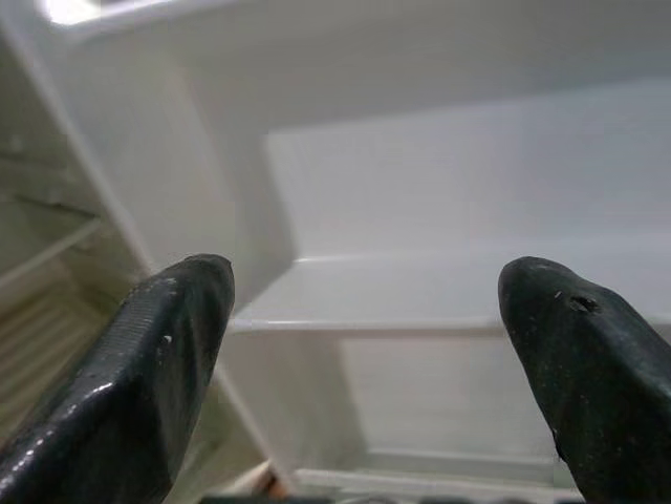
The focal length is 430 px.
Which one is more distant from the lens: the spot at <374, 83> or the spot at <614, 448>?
spot at <374, 83>

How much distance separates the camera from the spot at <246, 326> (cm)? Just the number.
30.5

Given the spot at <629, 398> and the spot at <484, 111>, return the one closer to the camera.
spot at <629, 398>

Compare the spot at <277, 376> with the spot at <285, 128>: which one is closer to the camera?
spot at <285, 128>

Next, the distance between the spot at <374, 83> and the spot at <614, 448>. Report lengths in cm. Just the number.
21.9

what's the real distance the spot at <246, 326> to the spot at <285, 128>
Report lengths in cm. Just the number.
14.1

